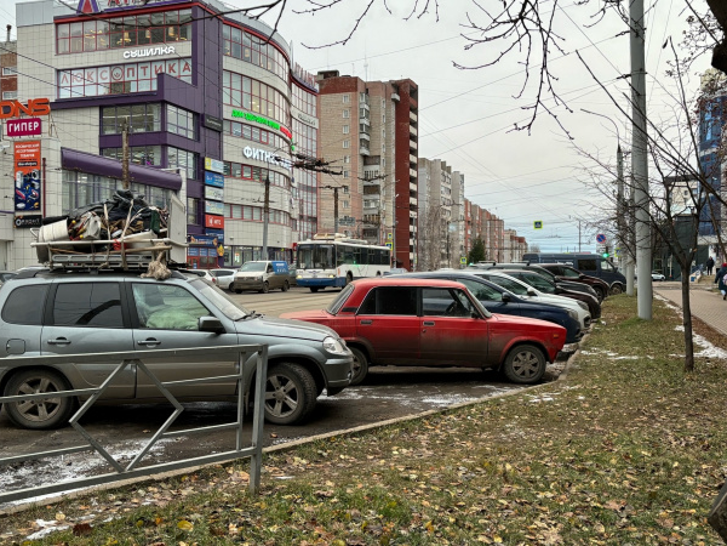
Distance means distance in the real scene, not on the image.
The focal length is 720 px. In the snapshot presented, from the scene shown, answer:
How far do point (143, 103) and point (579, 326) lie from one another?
4615cm

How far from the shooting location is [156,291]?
7937 millimetres

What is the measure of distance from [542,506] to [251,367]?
223cm

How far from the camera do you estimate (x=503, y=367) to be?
11.0m

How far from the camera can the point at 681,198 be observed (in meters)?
14.7

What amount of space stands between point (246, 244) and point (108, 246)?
57.0 m

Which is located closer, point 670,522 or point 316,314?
point 670,522

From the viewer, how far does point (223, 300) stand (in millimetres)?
8464

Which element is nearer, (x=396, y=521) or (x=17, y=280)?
(x=396, y=521)

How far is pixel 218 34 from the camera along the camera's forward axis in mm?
60896

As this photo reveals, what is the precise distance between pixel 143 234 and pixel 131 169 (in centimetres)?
4285

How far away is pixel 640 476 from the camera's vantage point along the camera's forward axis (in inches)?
211

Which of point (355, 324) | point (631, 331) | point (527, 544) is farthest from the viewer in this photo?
point (631, 331)

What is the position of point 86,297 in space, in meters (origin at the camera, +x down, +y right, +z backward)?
(0.27, -3.00, -7.82)

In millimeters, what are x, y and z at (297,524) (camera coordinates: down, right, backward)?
(1514, -398, -4344)

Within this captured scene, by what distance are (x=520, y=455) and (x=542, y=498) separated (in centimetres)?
126

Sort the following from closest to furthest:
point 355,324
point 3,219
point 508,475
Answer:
point 508,475, point 355,324, point 3,219

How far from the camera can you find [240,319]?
812 cm

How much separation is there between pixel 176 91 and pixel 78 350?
51.0 metres

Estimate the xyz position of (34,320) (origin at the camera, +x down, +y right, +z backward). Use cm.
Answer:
(51, -349, -767)

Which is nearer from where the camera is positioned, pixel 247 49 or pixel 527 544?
pixel 527 544

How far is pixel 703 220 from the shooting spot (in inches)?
375

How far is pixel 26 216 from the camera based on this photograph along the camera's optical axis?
42.0 m
